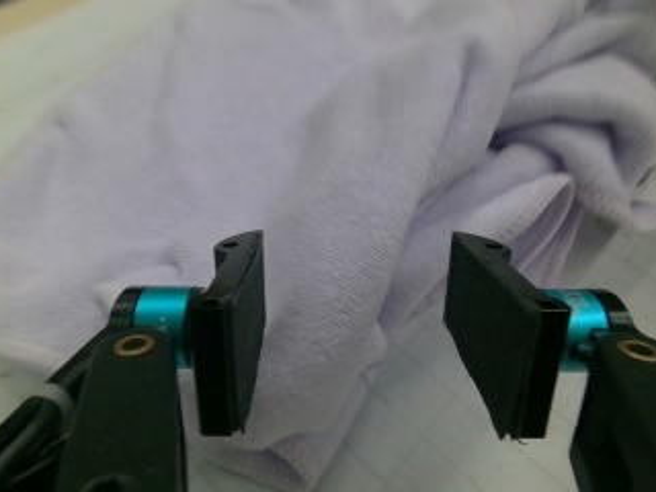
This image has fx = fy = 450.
Prompt: Which object lies further away from the lens, the spot at pixel (x=652, y=304) or the towel at (x=290, y=132)?
Response: The towel at (x=290, y=132).

Prompt: Looking at this photo, what's the depth of the spot at pixel (x=523, y=433)? Answer in inches.
Response: 3.1 inches.

Prompt: Depth estimate for the spot at pixel (x=572, y=261), please. Answer in inches.
Response: 7.7 inches.

Prompt: Of the spot at pixel (x=618, y=126) and the spot at pixel (x=240, y=386), which has the smaller depth?
Response: The spot at pixel (x=240, y=386).

